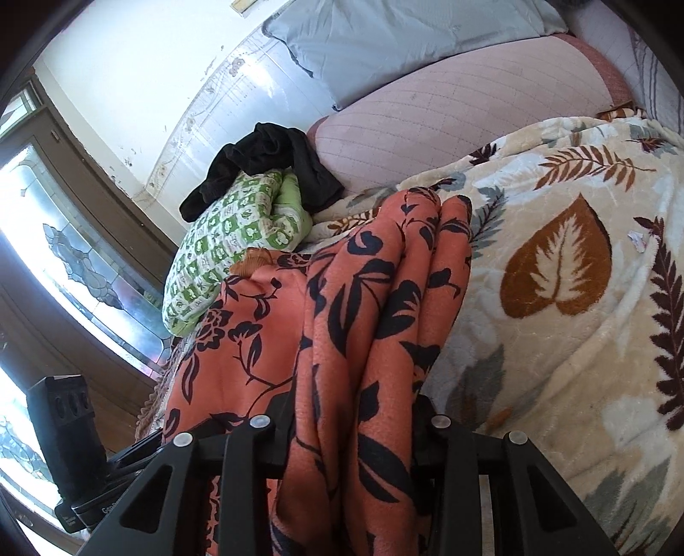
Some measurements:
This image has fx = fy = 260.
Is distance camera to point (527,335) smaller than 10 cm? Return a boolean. False
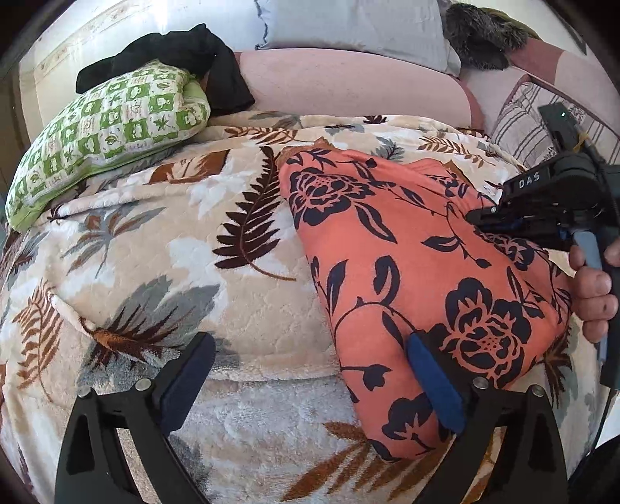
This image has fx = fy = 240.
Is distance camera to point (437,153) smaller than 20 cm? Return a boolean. False
